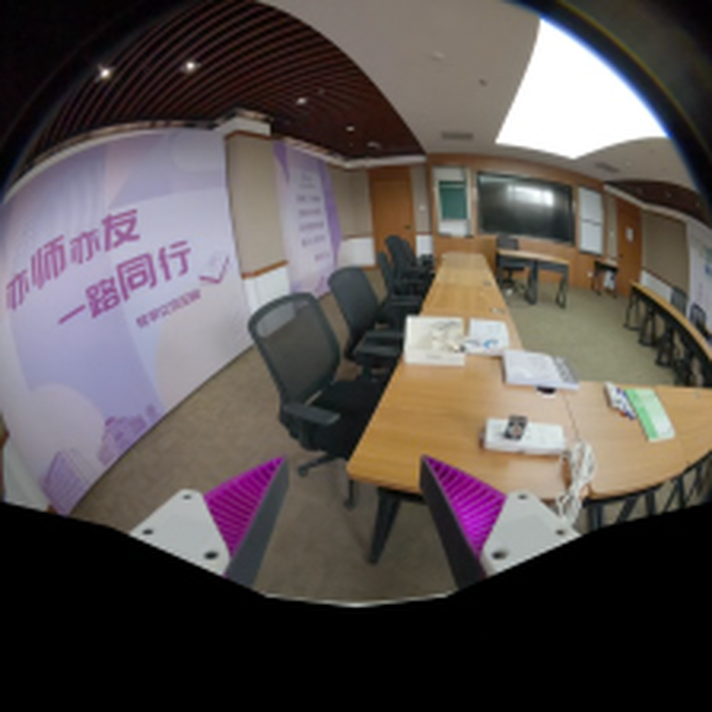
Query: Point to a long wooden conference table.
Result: (430, 408)
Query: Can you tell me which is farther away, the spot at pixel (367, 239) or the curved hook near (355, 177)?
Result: I can't see the curved hook here.
